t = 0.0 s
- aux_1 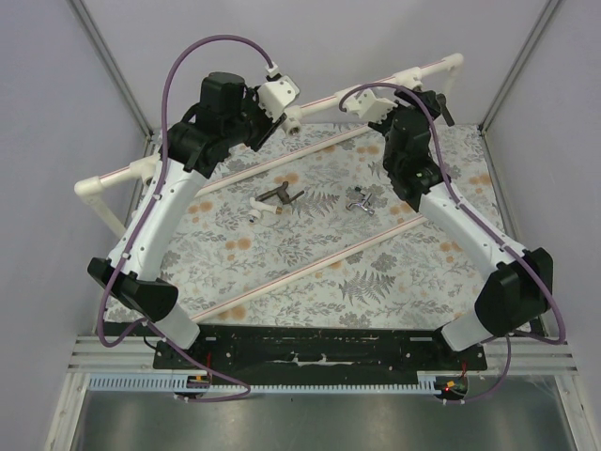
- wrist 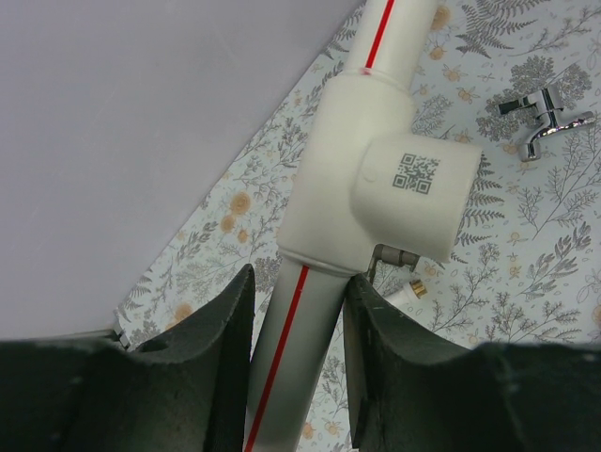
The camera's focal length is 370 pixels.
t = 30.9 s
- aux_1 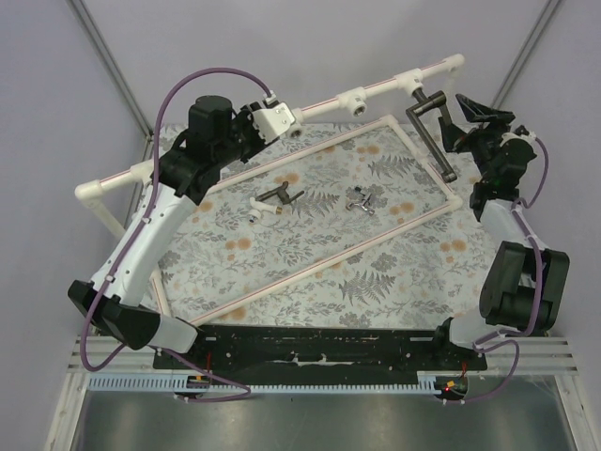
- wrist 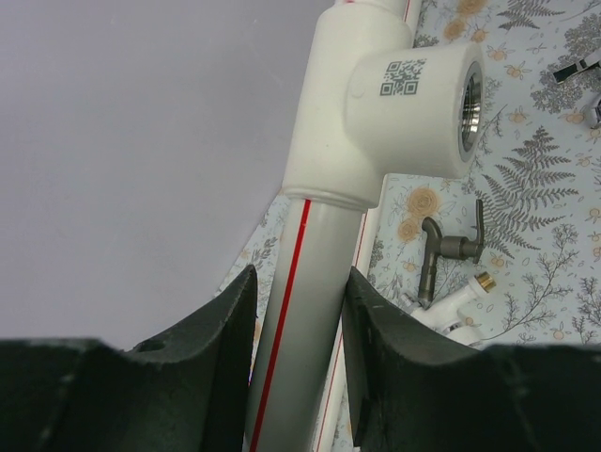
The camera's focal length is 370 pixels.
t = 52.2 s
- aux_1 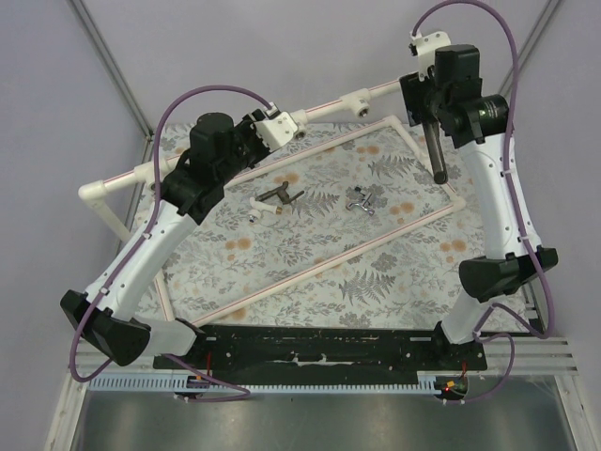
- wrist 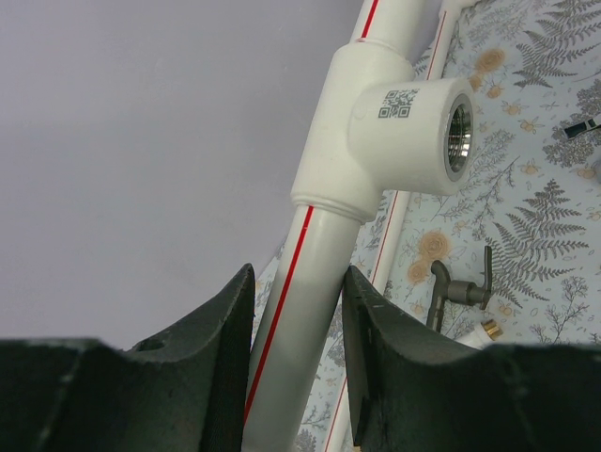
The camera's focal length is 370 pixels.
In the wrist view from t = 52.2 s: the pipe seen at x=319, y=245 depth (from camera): 12.8 centimeters
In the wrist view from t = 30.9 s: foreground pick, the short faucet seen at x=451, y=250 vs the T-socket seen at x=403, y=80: the T-socket
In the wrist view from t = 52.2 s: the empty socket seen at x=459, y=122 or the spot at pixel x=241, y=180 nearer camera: the empty socket seen at x=459, y=122
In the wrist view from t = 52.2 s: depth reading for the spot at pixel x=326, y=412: 53.7 centimeters
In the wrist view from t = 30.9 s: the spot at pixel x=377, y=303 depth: 10.7 centimeters
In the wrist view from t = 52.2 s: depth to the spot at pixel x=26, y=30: 36.4 centimeters
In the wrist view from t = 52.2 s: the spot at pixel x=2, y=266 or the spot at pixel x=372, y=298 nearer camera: the spot at pixel x=372, y=298
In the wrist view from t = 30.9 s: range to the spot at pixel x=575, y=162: 40.3 centimeters
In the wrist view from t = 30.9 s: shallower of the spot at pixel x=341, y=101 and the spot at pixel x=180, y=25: the spot at pixel x=341, y=101
